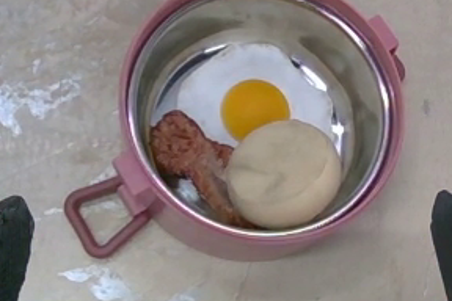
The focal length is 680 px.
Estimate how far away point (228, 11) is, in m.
0.378
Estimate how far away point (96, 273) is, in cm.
35.3
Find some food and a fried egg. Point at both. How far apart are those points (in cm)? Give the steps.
Food: at (286, 171), depth ~ 33.1 cm
Fried egg: at (244, 90), depth ~ 39.1 cm
Difference across the image ~ 4.7 cm
Depth difference = 39.1 - 33.1 = 6.0 cm
Straight-line distance = sqrt(difference across the image**2 + depth difference**2) = sqrt(4.7**2 + 6.0**2) = 7.6 cm
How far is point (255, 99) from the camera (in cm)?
38.8
